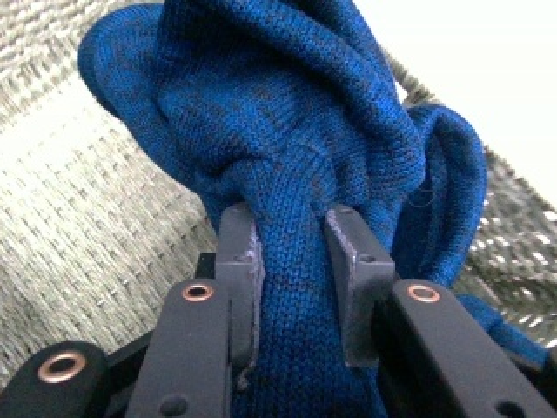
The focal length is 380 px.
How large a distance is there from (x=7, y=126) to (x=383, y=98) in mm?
298

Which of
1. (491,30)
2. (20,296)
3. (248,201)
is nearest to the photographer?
(248,201)

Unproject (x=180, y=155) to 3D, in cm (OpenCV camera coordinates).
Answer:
(-3.2, -1.7, 12.2)

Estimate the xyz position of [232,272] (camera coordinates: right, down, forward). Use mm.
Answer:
(-10, 13, 78)

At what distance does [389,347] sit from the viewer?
75mm

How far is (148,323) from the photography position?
0.257 m

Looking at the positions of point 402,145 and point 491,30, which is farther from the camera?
point 491,30

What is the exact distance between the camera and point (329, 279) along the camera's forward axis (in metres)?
0.091

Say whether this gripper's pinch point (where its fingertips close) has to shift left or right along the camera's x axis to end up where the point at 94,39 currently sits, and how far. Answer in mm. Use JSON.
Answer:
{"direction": "left", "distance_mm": 69}

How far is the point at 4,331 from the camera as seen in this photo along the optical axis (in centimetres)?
21.3

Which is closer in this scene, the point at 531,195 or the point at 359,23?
the point at 359,23

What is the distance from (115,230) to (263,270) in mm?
214

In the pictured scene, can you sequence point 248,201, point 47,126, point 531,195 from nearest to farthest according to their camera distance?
point 248,201 < point 531,195 < point 47,126

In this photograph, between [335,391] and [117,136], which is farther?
[117,136]

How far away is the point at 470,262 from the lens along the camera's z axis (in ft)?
0.891

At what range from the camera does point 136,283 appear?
262 millimetres

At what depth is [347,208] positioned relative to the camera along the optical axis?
107 mm

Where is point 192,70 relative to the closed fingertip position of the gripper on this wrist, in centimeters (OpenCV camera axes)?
(-3.0, -5.2, 0.5)

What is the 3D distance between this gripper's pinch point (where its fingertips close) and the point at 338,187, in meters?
0.021

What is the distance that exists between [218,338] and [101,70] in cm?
11.1

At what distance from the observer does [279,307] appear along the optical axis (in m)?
0.085

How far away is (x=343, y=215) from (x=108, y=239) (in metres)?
0.219

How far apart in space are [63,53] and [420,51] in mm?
290

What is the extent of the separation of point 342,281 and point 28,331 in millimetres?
238

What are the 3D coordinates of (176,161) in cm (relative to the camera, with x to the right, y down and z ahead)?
(-3.4, -1.6, 12.5)

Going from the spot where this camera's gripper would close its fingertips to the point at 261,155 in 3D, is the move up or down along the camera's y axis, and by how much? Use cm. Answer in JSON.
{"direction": "up", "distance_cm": 2.1}

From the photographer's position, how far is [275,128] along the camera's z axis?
4.10 inches
